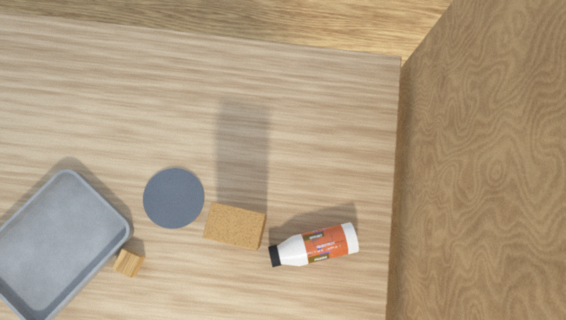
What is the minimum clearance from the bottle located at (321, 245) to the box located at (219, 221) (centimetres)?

1.1 centimetres

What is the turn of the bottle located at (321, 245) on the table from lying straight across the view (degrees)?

13°

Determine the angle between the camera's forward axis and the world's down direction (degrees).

10°

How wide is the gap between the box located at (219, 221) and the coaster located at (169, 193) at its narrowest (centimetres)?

3.3 centimetres

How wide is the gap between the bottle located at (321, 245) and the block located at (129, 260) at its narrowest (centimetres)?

18.1 centimetres

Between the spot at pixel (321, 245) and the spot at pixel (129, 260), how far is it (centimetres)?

27.2 centimetres

